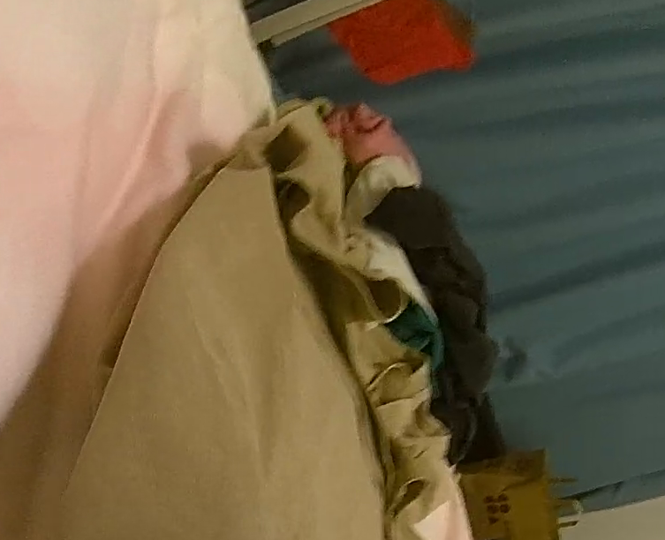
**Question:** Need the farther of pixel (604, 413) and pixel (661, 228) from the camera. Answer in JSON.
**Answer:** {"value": "pixel (604, 413)"}

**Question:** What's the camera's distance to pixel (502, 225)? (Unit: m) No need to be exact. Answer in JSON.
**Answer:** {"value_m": 1.5}

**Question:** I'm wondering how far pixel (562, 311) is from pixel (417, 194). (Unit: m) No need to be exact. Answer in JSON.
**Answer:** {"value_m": 0.7}

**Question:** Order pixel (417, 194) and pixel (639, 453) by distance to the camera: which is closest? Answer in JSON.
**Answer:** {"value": "pixel (417, 194)"}

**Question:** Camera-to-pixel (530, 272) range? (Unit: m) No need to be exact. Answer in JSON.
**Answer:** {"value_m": 1.6}

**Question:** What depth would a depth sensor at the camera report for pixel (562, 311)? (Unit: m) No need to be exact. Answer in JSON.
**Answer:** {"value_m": 1.6}

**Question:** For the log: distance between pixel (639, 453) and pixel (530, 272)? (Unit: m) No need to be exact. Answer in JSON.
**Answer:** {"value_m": 0.7}

